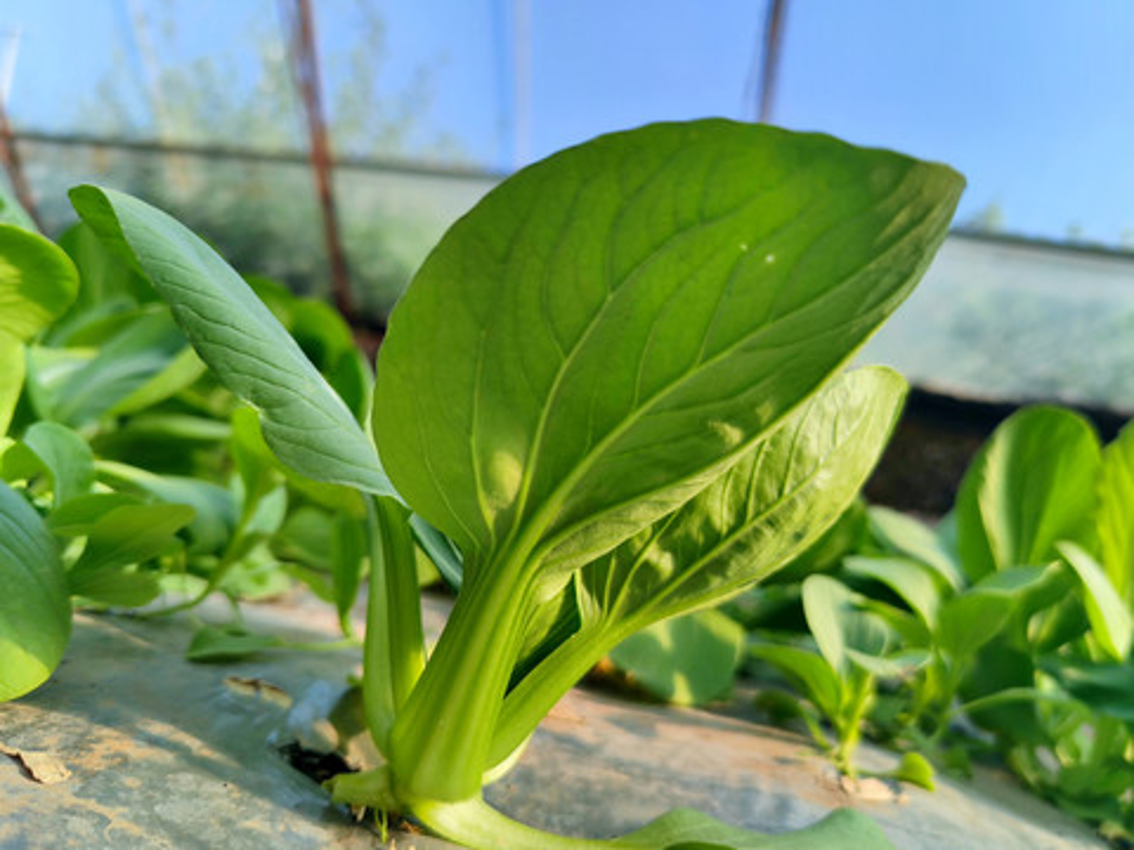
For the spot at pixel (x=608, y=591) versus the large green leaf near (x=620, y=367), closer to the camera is the large green leaf near (x=620, y=367).
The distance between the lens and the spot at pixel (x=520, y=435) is 25 centimetres.
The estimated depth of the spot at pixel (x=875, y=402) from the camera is 30 centimetres.
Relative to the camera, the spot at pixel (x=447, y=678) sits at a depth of 27 centimetres.
